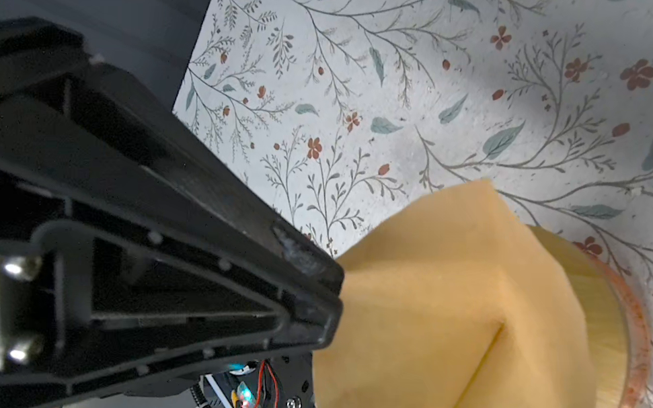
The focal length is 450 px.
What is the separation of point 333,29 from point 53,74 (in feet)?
1.10

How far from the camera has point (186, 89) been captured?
582 mm

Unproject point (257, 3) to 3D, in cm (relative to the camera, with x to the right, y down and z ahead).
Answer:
(-6.3, -18.5, 50.6)

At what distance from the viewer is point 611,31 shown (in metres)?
0.26

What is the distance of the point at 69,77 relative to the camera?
120mm

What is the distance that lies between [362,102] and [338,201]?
3.08 inches

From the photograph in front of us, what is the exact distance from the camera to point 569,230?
0.831 ft

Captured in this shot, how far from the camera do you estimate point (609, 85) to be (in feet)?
0.83

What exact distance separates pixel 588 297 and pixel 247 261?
0.417 feet

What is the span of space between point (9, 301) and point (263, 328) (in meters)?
0.05

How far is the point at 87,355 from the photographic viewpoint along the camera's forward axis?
116mm

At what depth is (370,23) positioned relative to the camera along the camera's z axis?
0.39 meters

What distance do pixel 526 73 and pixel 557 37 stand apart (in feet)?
0.09

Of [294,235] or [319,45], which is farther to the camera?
[319,45]

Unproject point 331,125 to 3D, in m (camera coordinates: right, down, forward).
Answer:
(0.007, -0.061, 0.408)

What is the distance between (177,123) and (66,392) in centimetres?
6.7

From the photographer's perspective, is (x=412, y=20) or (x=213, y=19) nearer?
(x=412, y=20)

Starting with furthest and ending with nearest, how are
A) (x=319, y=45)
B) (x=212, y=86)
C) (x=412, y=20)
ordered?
(x=212, y=86) → (x=319, y=45) → (x=412, y=20)

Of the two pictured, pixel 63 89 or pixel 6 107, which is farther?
pixel 63 89

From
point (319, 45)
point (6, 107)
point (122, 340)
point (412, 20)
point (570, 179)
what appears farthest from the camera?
point (319, 45)

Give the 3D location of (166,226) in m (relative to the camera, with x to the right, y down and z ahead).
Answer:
(-0.032, 0.005, 0.100)

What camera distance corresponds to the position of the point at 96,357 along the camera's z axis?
0.12 m

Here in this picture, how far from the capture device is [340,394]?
133mm
